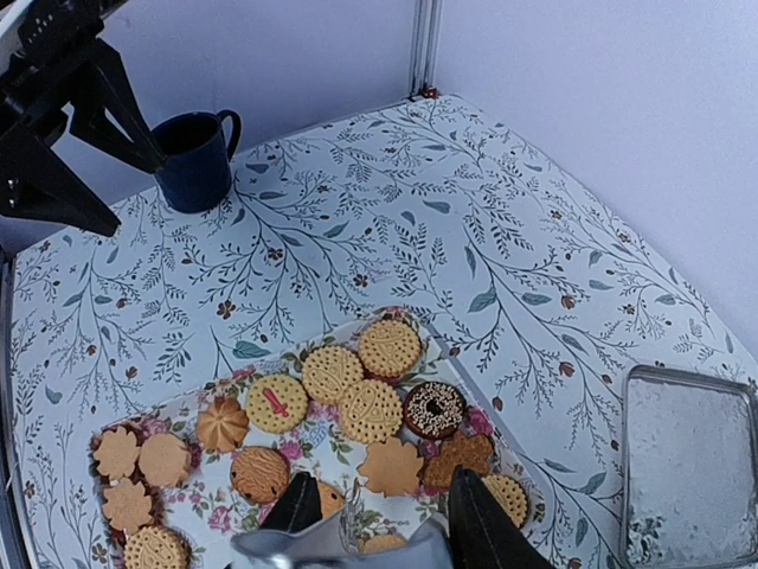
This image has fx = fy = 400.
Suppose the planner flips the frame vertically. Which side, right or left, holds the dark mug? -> left
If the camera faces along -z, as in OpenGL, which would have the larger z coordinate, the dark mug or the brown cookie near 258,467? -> the brown cookie
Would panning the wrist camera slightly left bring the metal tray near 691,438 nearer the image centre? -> no
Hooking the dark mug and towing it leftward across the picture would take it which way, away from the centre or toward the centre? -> away from the centre
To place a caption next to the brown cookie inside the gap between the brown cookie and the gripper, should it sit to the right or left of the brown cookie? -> right
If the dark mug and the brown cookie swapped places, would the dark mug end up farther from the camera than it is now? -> no
